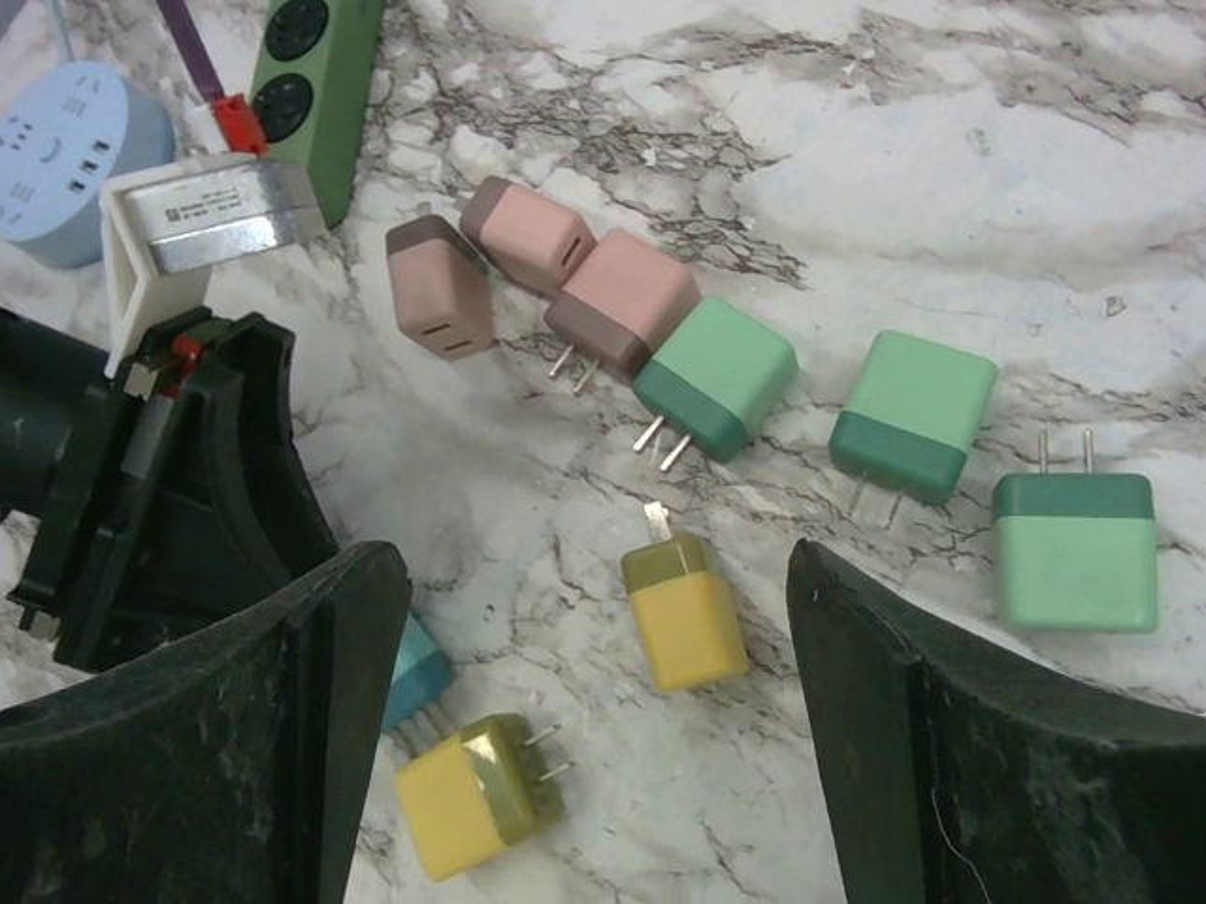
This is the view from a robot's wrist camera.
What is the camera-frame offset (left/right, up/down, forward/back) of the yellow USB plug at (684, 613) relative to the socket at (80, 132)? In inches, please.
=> 11.9 to the right, 8.6 down, 6.9 back
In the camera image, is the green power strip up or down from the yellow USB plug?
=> up
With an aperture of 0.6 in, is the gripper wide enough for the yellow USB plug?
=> No.
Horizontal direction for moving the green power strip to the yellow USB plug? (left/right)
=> right
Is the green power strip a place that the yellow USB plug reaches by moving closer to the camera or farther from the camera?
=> farther
